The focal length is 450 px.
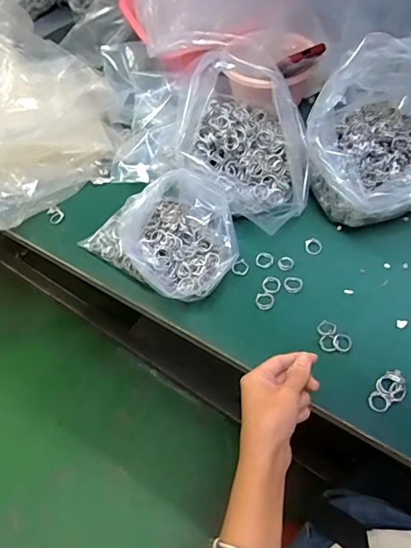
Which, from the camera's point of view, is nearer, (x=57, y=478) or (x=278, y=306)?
(x=278, y=306)

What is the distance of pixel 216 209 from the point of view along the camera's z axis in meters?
0.561

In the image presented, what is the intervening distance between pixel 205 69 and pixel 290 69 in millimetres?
128

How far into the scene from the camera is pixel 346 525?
455 millimetres

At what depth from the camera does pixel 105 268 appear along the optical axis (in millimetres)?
596

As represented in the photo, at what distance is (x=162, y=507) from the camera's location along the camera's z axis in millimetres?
1092

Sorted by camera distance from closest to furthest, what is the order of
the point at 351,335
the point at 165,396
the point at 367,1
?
the point at 351,335
the point at 367,1
the point at 165,396

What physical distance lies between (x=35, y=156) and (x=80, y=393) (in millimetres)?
772

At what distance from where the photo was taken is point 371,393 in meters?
0.458

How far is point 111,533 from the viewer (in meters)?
1.070

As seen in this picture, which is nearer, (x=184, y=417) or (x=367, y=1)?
(x=367, y=1)

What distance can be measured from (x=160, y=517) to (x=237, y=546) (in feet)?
2.855

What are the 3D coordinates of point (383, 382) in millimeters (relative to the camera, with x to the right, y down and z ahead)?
(190, 116, 462)

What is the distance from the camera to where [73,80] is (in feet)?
2.648

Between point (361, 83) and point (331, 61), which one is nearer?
point (361, 83)

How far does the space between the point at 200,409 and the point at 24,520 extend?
0.497 m

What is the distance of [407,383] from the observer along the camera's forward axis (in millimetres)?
458

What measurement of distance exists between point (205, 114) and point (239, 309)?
0.266 meters

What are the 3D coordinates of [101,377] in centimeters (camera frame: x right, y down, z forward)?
(-29.5, 29.6, 127.6)

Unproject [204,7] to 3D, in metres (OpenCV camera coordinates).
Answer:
(0.000, -0.455, 0.794)

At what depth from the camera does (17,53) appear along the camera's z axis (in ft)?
2.821

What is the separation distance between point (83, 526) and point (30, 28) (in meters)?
1.089

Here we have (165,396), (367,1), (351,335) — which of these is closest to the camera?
(351,335)
